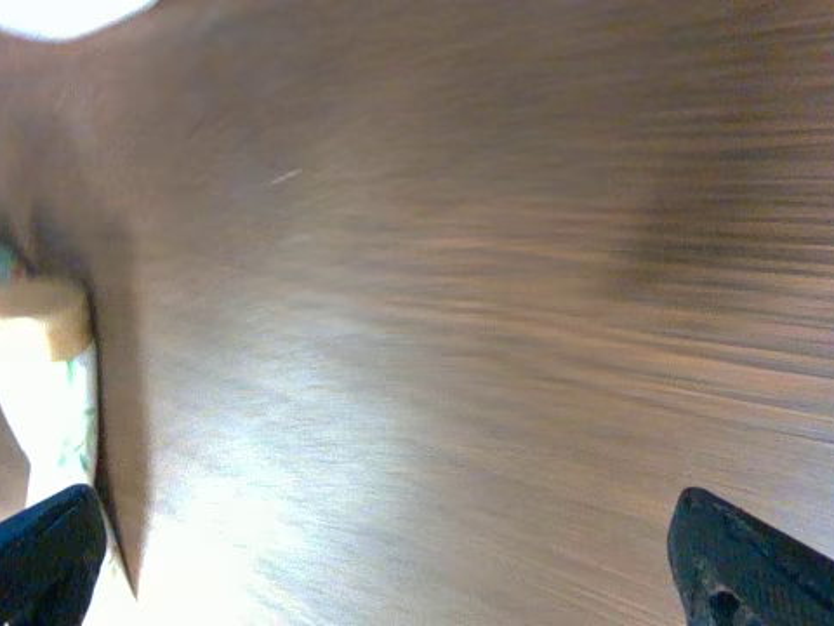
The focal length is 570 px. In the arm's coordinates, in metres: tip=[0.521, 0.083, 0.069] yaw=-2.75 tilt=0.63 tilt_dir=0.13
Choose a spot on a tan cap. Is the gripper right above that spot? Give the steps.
Tan cap: pixel (32, 310)
Going straight down, the gripper lands at: (540, 379)
Error right in the picture ≈ -0.230 m
Error up in the picture ≈ -0.010 m, ignoring height (the point only appears above the landing spot because of the viewpoint)
Picture right, in the arm's axes = (cos(yaw), sin(yaw)) = (cos(-2.75), sin(-2.75)) = (-0.924, -0.382)
Picture up, in the arm's axes = (-sin(yaw), cos(yaw)) = (0.382, -0.924)
Move = error right × picture right + error up × picture up = -0.230 × (-0.924, -0.382) + (-0.010) × (0.382, -0.924) = (0.209, 0.097) m
New position = tip + move = (0.521, 0.083) + (0.209, 0.097) = (0.730, 0.180) m
Length of the move = √(0.209² + 0.097²) = 0.230 m
Lined up (within 0.02 m)? 0.230 ≥ 0.02, so no
